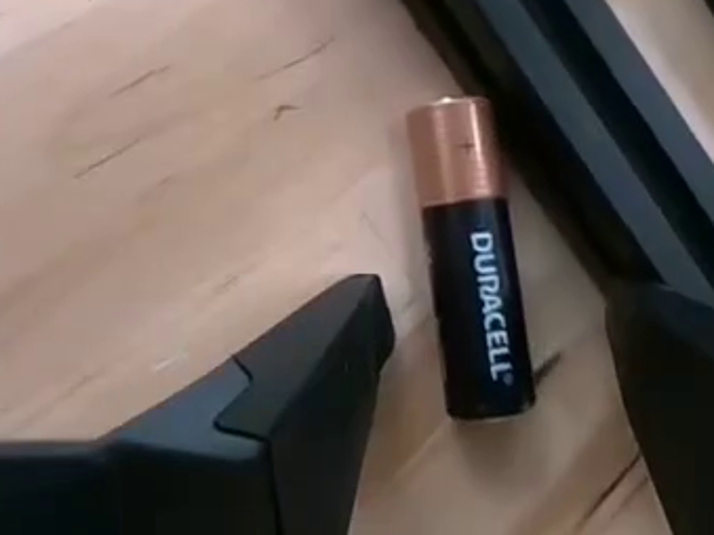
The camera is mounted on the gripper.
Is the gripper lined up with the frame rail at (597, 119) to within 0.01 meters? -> No.
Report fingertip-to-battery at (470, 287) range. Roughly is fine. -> approx 0.01 meters
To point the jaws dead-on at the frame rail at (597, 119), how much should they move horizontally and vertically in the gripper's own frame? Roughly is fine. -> Right: 0.01 meters, up: 0.03 meters.
